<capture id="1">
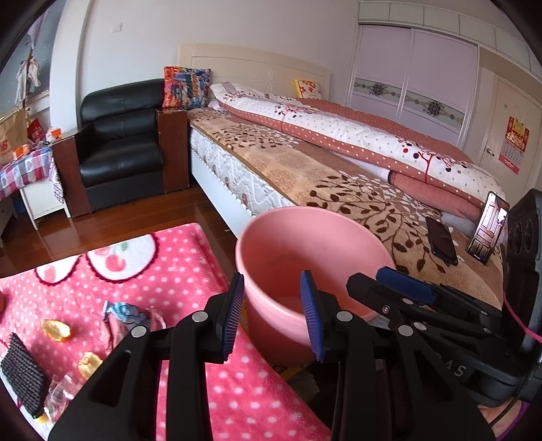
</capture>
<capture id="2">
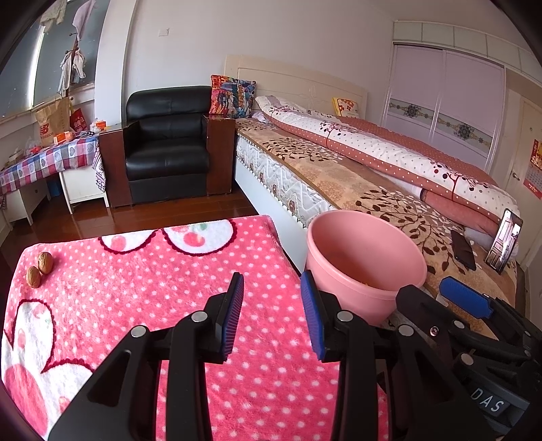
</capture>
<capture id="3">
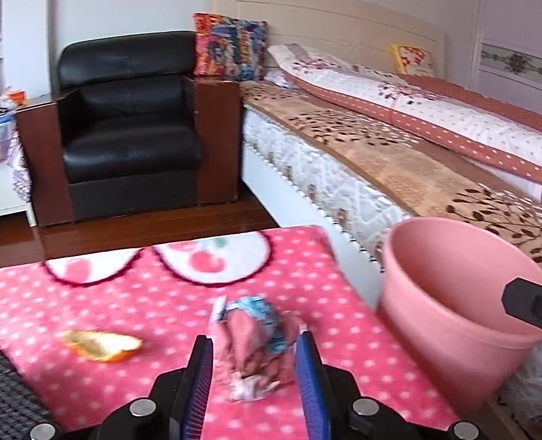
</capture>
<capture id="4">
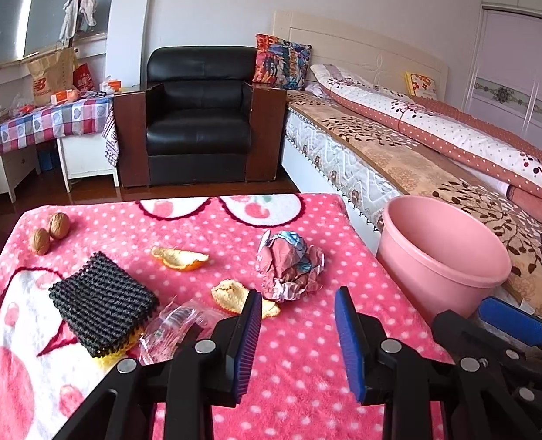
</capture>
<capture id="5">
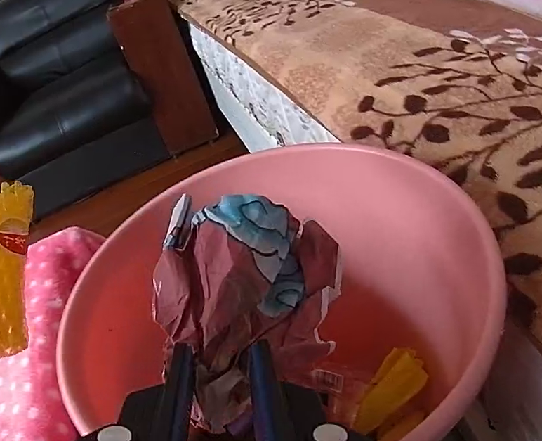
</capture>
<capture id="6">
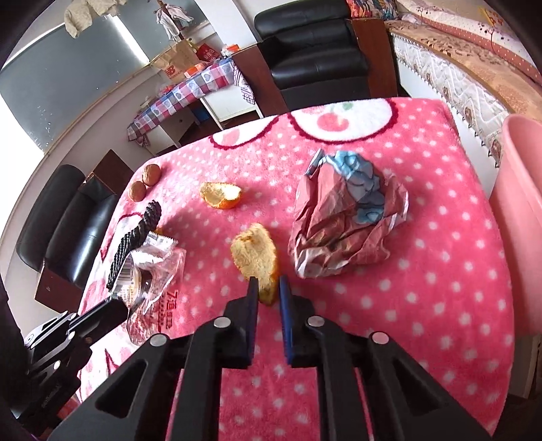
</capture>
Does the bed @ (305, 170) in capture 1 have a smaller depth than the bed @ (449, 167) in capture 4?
yes

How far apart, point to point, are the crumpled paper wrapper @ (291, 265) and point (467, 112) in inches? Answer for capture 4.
129.9 inches

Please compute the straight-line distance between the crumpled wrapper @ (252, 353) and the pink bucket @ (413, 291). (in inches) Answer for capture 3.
6.0 inches

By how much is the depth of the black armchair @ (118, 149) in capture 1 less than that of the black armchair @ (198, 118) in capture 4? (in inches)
14.1 inches

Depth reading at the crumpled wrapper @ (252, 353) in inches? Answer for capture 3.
8.4 inches

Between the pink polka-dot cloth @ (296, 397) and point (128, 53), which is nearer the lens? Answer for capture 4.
the pink polka-dot cloth @ (296, 397)

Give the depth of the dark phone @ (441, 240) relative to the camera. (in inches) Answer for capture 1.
13.4 inches

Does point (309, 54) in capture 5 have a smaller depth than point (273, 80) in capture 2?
yes

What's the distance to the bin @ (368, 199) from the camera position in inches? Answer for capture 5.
10.9 inches

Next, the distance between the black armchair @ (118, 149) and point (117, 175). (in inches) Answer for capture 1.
7.0 inches

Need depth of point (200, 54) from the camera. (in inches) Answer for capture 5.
47.5 inches

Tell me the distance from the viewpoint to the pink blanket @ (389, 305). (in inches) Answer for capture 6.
3.9 inches

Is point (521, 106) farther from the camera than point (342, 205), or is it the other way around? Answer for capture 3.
point (521, 106)

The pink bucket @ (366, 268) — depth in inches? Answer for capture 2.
17.4 inches

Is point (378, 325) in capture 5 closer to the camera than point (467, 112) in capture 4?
yes

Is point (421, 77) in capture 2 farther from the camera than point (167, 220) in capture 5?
yes

